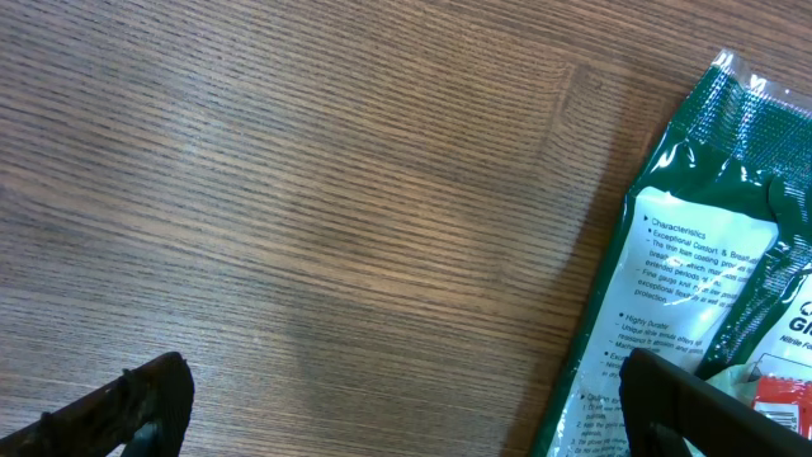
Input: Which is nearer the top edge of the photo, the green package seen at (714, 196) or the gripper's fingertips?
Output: The green package seen at (714, 196)
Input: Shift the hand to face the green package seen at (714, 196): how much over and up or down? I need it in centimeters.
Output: Right by 10.9 centimeters, up by 2.0 centimeters
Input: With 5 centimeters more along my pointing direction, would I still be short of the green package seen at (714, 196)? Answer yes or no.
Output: Yes
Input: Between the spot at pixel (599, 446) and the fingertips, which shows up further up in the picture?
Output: The fingertips
